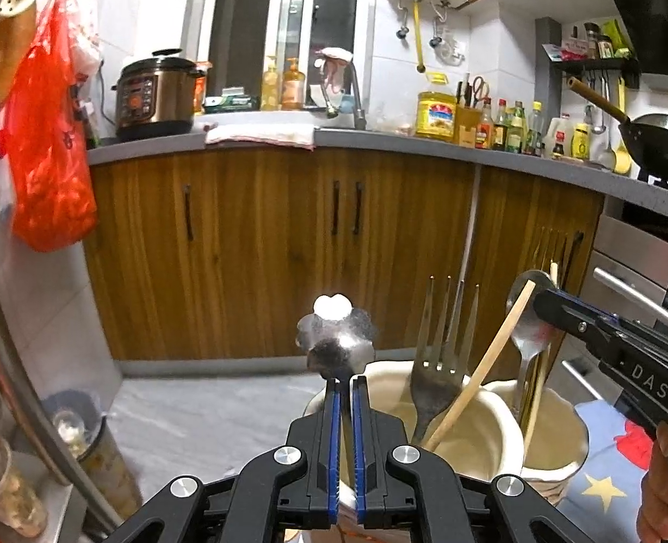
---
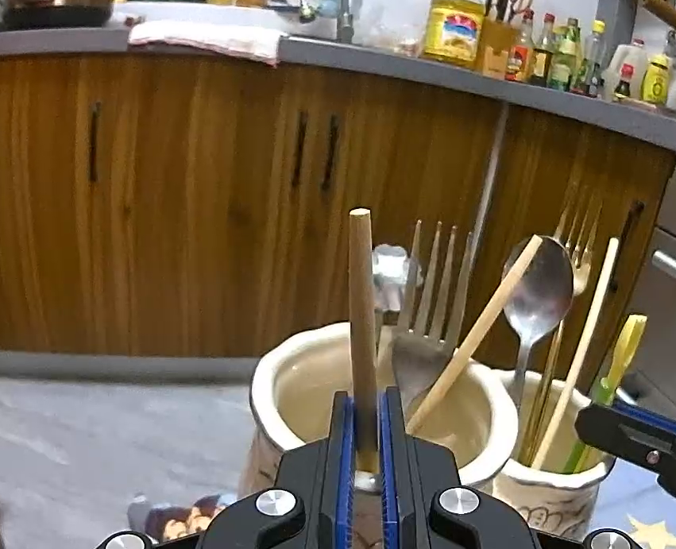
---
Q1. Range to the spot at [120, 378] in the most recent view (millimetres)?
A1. 1063 millimetres

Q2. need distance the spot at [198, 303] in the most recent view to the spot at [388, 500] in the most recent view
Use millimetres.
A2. 989 millimetres

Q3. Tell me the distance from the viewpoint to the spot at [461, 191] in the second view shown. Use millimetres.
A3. 1052 millimetres

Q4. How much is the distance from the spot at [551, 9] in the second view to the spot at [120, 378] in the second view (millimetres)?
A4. 1531 millimetres

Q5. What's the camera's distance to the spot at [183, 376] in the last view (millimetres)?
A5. 1101 millimetres

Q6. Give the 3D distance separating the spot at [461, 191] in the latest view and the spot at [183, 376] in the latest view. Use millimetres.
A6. 766 millimetres

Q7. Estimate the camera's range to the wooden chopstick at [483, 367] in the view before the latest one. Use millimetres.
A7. 125 millimetres

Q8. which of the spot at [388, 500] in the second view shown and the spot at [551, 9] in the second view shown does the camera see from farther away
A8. the spot at [551, 9] in the second view shown

